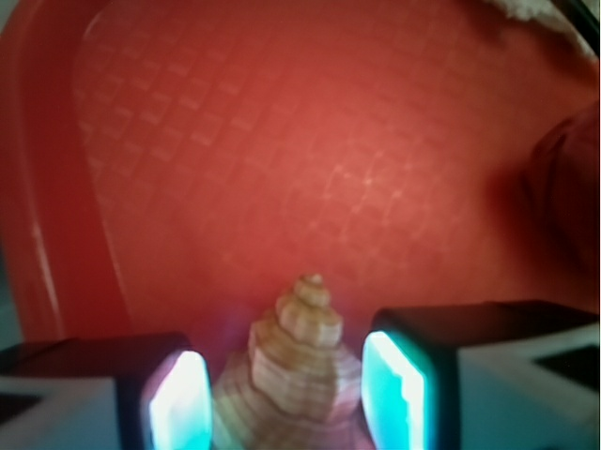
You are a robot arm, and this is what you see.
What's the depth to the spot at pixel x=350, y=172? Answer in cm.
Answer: 9.4 cm
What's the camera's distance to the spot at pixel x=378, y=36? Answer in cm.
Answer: 9.8 cm
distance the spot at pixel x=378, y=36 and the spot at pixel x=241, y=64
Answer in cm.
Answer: 4.6 cm
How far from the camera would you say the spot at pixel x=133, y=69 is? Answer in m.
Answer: 0.093 m
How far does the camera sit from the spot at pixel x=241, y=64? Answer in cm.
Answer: 9.5 cm
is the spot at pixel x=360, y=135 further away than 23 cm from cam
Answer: no
